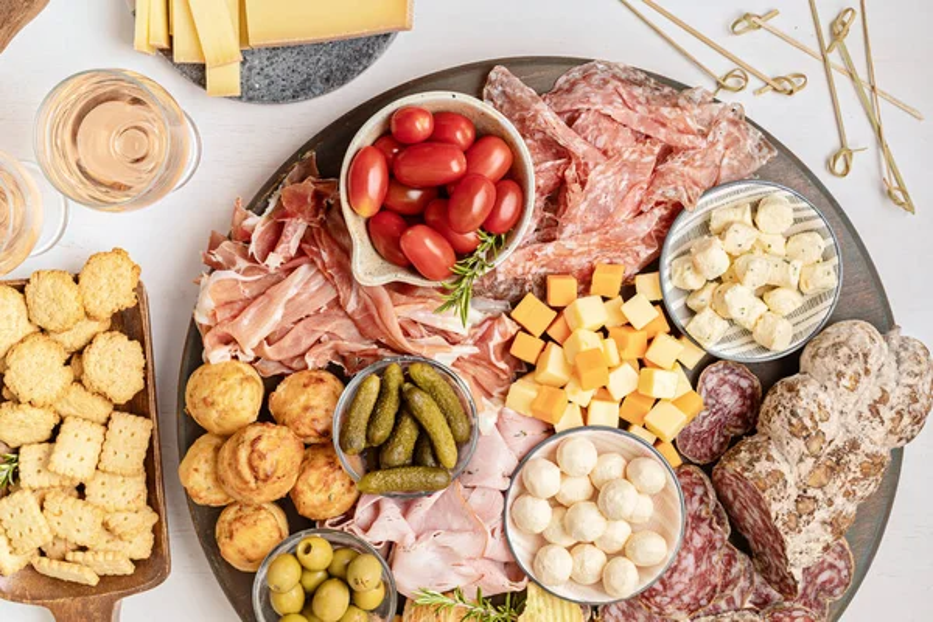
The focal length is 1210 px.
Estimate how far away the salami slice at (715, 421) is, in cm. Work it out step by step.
Opposite edges: (741, 363), (702, 466)
Physical size ≈ 6.7 cm
Size in the image = √((741 − 702)² + (466 − 363)²) = 110 px
Depth = focal length × physical size / size in the image = 1210 × 6.7 / 110 = 73.7 cm
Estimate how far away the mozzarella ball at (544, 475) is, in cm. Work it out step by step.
Opposite edges: (541, 457), (541, 499)
Physical size ≈ 2.4 cm
Size in the image = 499 − 457 = 42 px
Depth = focal length × physical size / size in the image = 1210 × 2.4 / 42 = 69.1 cm
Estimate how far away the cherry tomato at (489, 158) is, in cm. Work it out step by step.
Opposite edges: (465, 156), (513, 156)
Physical size ≈ 2.7 cm
Size in the image = 513 − 465 = 48 px
Depth = focal length × physical size / size in the image = 1210 × 2.7 / 48 = 68.1 cm
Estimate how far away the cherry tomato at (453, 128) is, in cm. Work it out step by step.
Opposite edges: (433, 123), (475, 137)
Physical size ≈ 2.5 cm
Size in the image = √((475 − 433)² + (137 − 123)²) = 44 px
Depth = focal length × physical size / size in the image = 1210 × 2.5 / 44 = 68.8 cm
